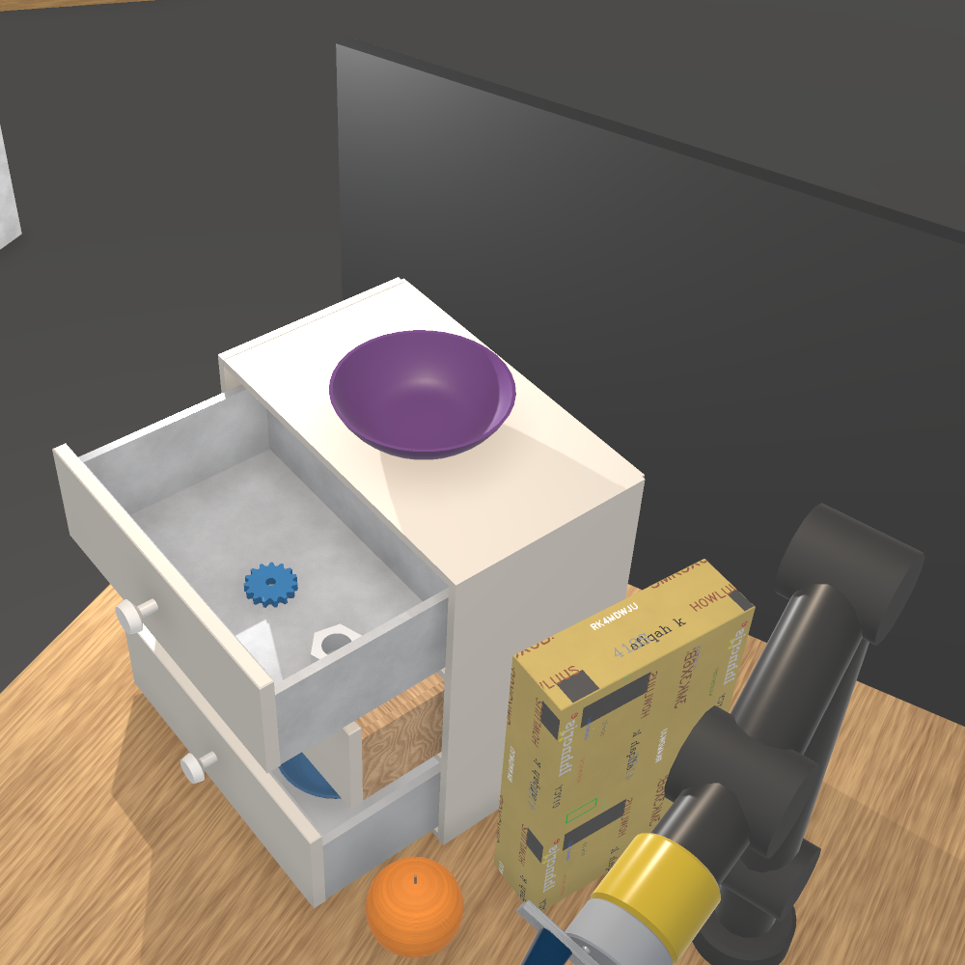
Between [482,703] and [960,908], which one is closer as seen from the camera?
[482,703]

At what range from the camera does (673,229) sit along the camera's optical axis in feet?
5.030

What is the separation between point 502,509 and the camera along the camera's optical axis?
1.188 metres

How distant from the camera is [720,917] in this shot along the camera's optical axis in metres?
1.283

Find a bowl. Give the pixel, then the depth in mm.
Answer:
[422, 394], 1276 mm

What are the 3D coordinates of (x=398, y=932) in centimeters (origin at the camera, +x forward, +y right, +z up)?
(124.3, -6.9, -36.8)

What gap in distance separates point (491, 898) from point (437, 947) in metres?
0.090

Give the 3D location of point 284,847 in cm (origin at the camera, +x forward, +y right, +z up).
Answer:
(130.1, -17.0, -31.3)

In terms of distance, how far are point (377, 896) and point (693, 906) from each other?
436 mm

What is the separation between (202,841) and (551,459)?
476mm

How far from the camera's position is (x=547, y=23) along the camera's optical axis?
409.6 cm

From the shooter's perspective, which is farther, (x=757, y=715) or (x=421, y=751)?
(x=421, y=751)

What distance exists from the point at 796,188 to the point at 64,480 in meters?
0.724

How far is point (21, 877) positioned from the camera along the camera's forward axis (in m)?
1.327

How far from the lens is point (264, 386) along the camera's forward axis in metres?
1.281

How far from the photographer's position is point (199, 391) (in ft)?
9.678

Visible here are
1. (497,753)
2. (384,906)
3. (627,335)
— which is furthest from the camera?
(627,335)

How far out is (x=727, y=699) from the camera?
1.278m
